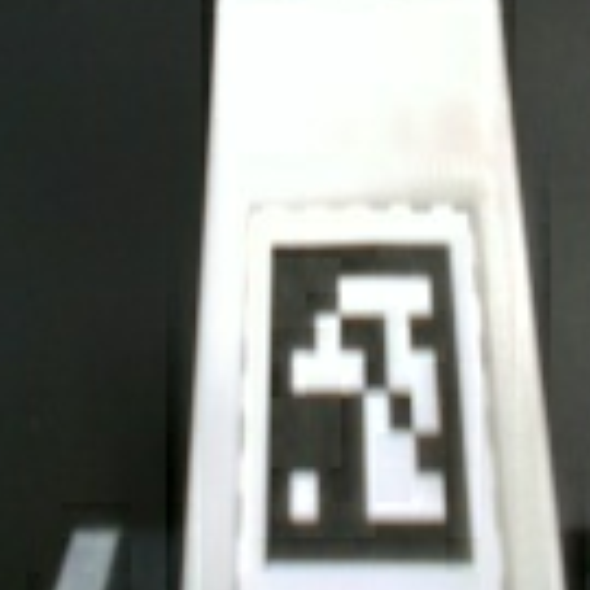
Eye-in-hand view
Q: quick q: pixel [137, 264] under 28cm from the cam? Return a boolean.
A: True
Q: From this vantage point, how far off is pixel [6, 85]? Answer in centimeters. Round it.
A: 13cm.
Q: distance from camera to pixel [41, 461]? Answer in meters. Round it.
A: 0.11m.
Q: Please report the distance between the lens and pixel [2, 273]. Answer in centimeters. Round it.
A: 12cm.
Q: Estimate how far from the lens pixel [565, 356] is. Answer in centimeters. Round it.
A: 11cm.
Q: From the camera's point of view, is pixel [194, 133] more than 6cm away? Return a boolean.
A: True
